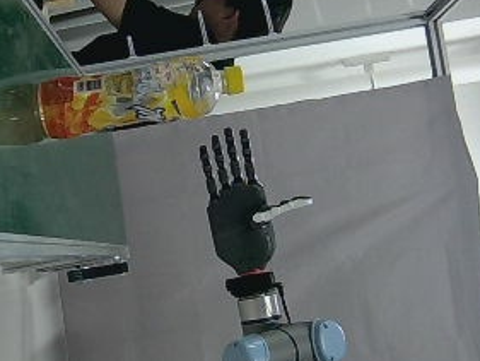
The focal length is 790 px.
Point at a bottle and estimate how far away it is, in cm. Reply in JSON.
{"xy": [103, 112], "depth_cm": 85.3}
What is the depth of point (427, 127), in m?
1.729
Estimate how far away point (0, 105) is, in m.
0.671
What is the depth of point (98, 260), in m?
1.322
